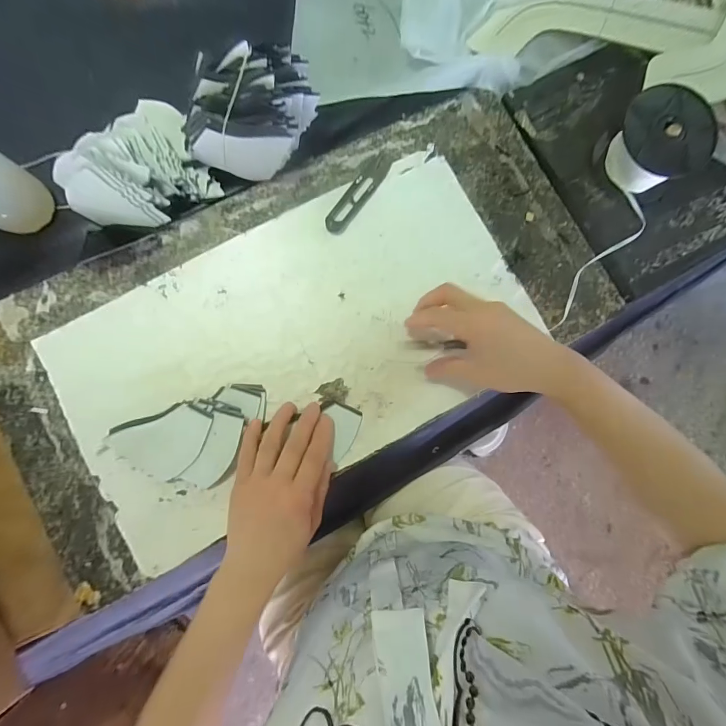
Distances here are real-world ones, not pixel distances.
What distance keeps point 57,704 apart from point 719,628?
808 mm

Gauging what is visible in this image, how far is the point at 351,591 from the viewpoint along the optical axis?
0.332m

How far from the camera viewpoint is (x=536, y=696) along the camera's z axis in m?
0.175

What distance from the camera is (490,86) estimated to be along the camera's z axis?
0.424m

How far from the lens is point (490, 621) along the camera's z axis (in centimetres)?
22.4

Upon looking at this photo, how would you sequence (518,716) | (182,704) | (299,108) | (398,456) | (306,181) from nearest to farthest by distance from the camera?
1. (518,716)
2. (182,704)
3. (299,108)
4. (306,181)
5. (398,456)

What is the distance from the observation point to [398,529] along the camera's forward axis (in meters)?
0.453

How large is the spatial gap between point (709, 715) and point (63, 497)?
47.3 cm

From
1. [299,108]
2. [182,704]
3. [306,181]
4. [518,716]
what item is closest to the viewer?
[518,716]

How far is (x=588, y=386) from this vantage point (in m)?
0.304

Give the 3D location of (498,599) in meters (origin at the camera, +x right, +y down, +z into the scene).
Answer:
(0.087, 0.151, 0.236)

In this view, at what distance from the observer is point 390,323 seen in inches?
15.21

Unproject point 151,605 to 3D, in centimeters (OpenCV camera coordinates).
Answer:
(-24.7, 28.6, 46.8)

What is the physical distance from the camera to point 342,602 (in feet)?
1.063

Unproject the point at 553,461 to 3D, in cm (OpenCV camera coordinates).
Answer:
(57.1, 29.4, 109.3)

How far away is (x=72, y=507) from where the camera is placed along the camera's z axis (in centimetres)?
36.6

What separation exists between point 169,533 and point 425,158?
0.456 m

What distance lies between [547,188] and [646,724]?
43.9 cm

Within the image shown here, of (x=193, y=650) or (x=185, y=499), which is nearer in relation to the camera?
(x=193, y=650)

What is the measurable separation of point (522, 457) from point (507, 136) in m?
0.924

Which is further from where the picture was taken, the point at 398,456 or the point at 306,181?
the point at 398,456

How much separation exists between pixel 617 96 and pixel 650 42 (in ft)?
0.175

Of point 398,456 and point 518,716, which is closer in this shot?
point 518,716
